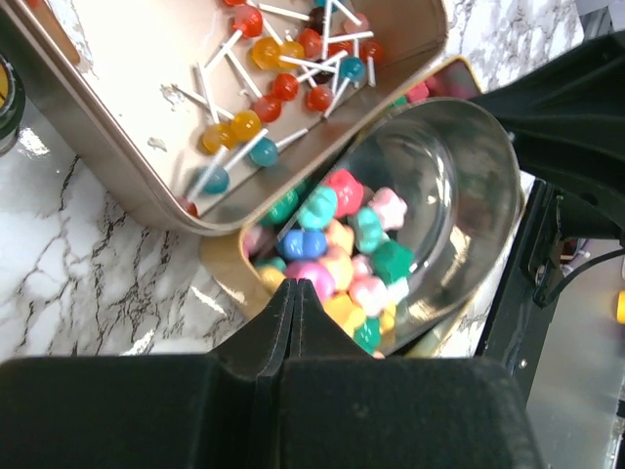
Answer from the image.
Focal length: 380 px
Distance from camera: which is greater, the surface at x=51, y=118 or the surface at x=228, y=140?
surface at x=228, y=140
